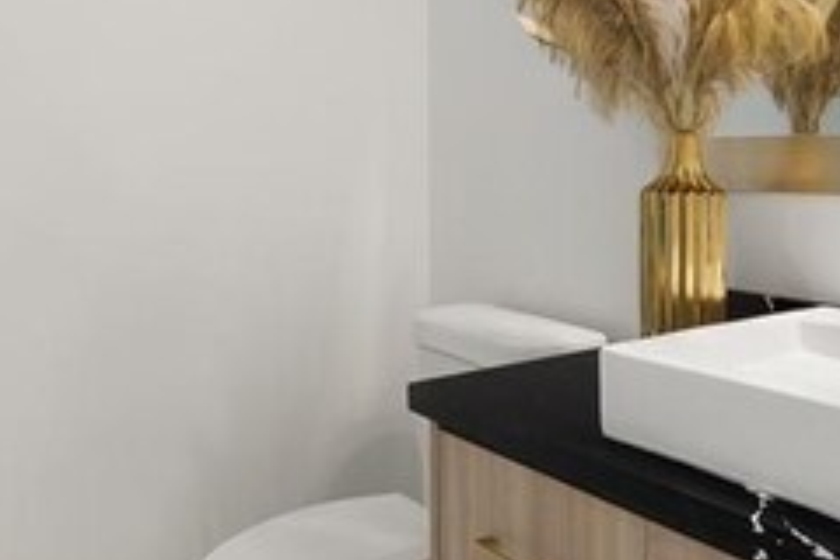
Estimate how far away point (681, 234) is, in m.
1.39
